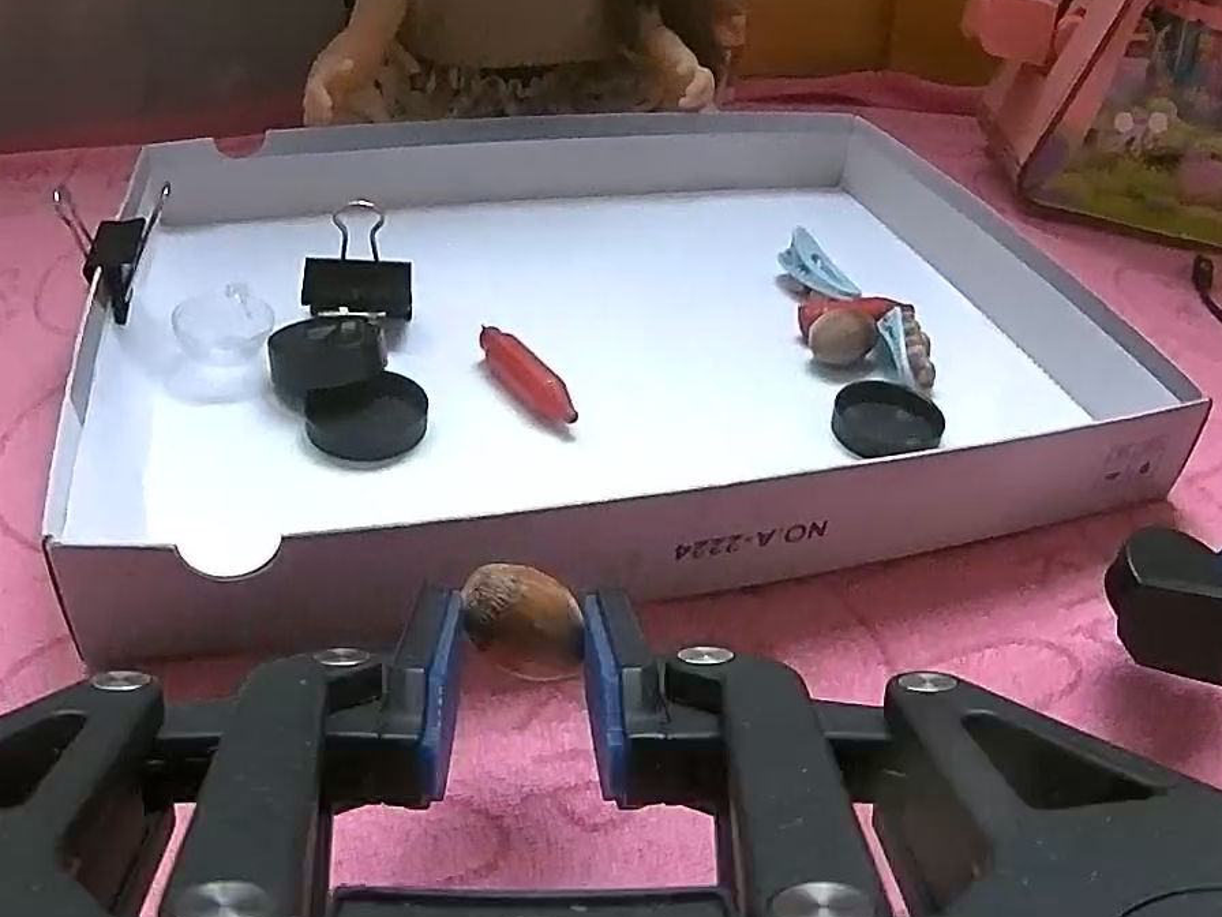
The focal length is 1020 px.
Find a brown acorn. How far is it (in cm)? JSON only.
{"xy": [523, 617], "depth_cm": 15.1}
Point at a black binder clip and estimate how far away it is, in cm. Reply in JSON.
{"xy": [113, 247], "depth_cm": 28.9}
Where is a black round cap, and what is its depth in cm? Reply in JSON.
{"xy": [878, 420], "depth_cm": 28.5}
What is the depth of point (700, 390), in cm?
30.3
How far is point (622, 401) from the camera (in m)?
0.296
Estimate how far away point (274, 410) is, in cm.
28.0
